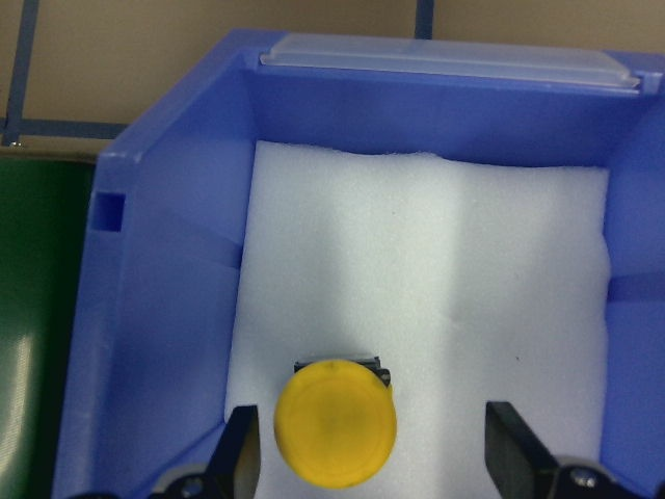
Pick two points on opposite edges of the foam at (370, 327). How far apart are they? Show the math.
True size ~ 17.1 cm
Edge pixels: (235, 318), (605, 344)
Size in the image = sqrt((605 - 235)**2 + (344 - 318)**2) = 371 px
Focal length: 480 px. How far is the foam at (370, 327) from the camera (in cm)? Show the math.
Depth = focal length * true size / size in the image = 480 * 17.1 / 371 = 22.1 cm
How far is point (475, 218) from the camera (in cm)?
23.0
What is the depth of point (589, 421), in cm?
21.7
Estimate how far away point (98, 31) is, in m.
0.287
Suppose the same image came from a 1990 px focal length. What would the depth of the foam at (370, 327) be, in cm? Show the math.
Depth = focal length * true size / size in the image = 1990 * 17.1 / 371 = 91.7 cm
